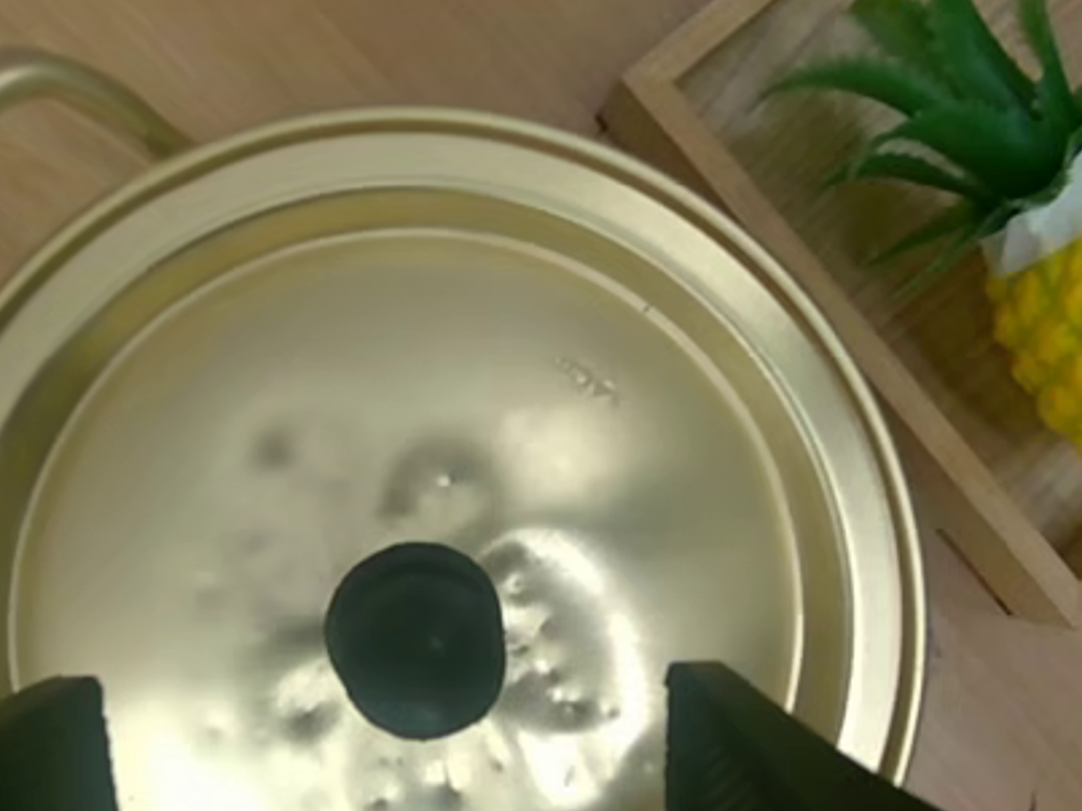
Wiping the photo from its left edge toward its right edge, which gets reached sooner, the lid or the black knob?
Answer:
the lid
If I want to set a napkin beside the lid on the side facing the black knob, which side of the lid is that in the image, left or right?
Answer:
right
